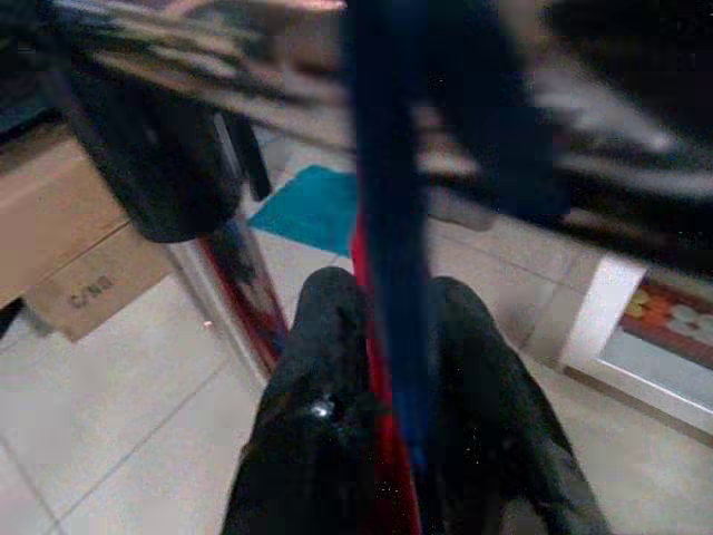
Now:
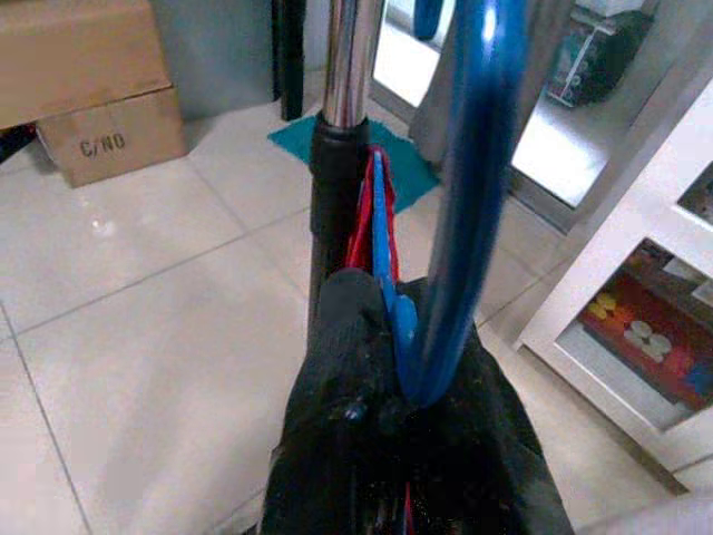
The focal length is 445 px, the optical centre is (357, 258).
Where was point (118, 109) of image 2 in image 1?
[93, 255]
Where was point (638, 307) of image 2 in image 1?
[670, 291]
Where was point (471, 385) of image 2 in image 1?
on the gripper
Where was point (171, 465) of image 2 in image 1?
out of view
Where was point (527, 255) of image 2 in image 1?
[539, 263]
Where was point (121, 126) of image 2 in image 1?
[102, 269]
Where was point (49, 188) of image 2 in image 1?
[52, 348]
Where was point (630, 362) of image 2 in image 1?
[684, 353]
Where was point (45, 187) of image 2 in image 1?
[47, 349]
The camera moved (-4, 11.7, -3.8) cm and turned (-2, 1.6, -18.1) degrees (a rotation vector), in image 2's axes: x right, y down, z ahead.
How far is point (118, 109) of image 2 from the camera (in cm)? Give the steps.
Same point in image 1: (93, 255)
Lens distortion: small
With the camera's turn undone = (93, 255) rotated by (2, -1.6, 18.1) degrees = (92, 154)
Shift in y = 154 − 109 = 45 px
Pixels from centre = 154 − 258 = -104 px
Depth = (focal length × move down − pixels from centre × move ahead) ÷ shift = (445 × 11.7 − (-104) × (-3.8)) ÷ 45 = (5206.5 − 395.2) ÷ 45 = 4811.3 ÷ 45 = 106.9 cm
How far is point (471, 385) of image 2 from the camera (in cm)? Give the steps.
Same point in image 1: it moves with the camera, so can't triangulate
Depth by eye ≈ 6.2 cm
